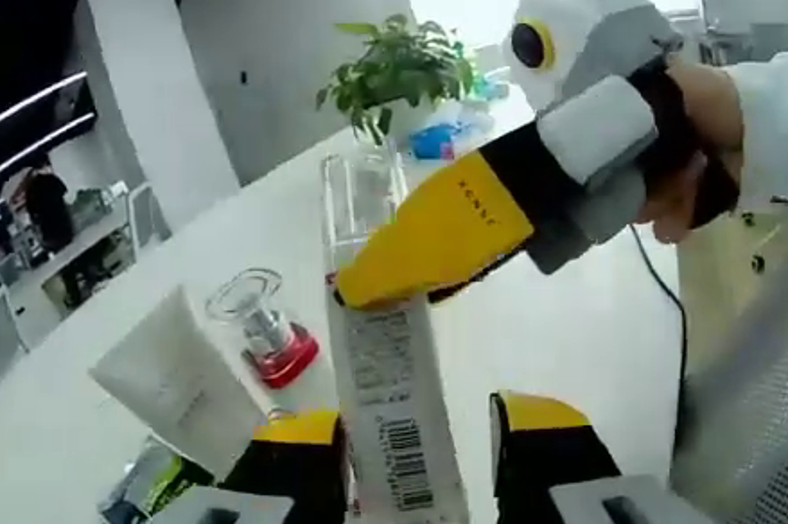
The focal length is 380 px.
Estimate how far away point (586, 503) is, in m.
0.049
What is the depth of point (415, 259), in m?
0.091
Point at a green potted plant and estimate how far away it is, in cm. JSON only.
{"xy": [408, 63], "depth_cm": 84.6}
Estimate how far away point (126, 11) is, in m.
1.868
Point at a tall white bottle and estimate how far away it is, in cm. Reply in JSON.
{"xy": [408, 483], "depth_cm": 8.2}
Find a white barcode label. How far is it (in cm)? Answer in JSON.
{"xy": [401, 440], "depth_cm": 8.6}
